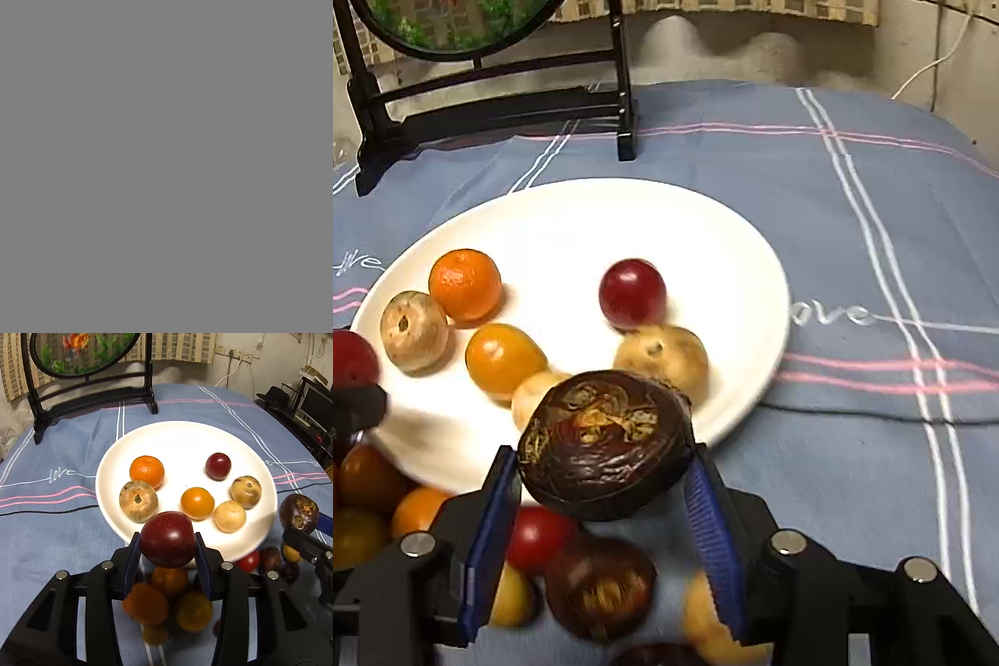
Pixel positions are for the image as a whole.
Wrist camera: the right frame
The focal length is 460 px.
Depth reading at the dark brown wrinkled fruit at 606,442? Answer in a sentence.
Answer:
The dark brown wrinkled fruit at 606,442 sits about 10.6 cm away.
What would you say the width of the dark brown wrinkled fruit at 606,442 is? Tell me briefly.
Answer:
The dark brown wrinkled fruit at 606,442: about 4.1 cm.
